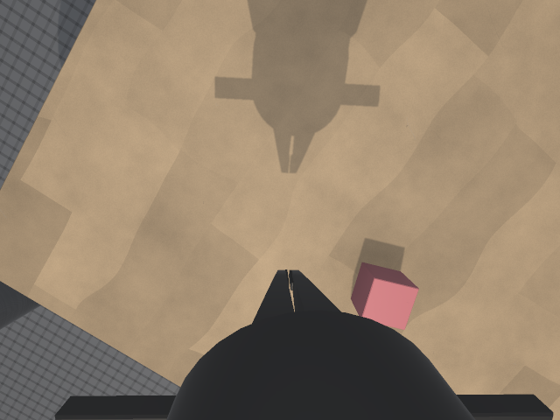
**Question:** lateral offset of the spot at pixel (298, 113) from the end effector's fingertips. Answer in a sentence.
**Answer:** In the left-right direction, the spot at pixel (298, 113) is displaced from the claw by 1.2cm right.

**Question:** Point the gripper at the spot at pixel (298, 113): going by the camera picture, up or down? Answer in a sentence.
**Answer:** Per the wrist feed, pointing the jaws at the spot at pixel (298, 113) needs a move up.

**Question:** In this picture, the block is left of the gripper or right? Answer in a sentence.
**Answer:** Aligning the TCP with the block requires a shift to the right.

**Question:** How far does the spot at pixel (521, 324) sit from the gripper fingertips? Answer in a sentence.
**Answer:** From the fingertips, the distance to the spot at pixel (521, 324) comes to 22.4cm.

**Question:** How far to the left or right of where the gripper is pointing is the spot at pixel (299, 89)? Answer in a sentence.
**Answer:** Lining my fingers up with the spot at pixel (299, 89) takes a sideways move of 1.3cm right.

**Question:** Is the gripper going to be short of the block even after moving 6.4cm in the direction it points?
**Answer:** no

